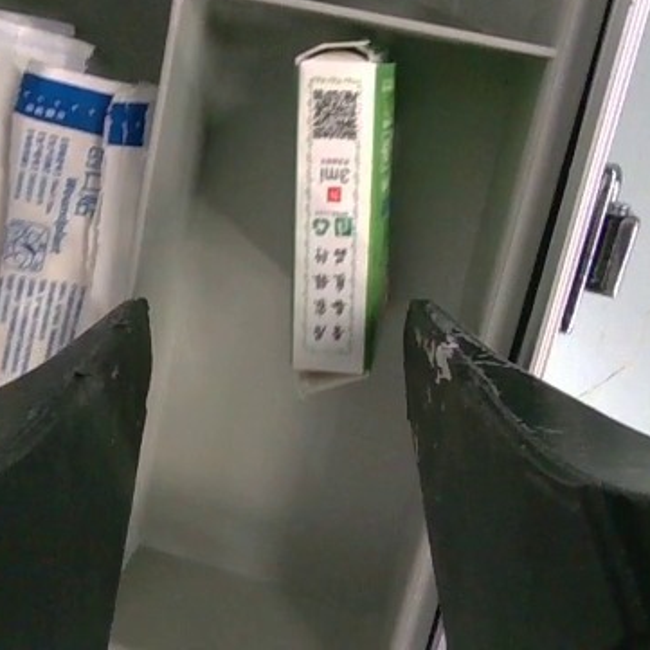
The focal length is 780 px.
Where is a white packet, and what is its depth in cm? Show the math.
Position in the image: (26, 326)
Edge pixels: (5, 232), (91, 249)
Apparent size = sqrt((91 - 5)^2 + (249 - 232)^2) = 88 px
Real size ≈ 1.9 cm
Distance = focal length * real size / apparent size = 780 * 1.9 / 88 = 16.8 cm
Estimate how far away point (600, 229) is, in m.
0.128
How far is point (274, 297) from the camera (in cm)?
17.2
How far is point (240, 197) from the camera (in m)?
0.169
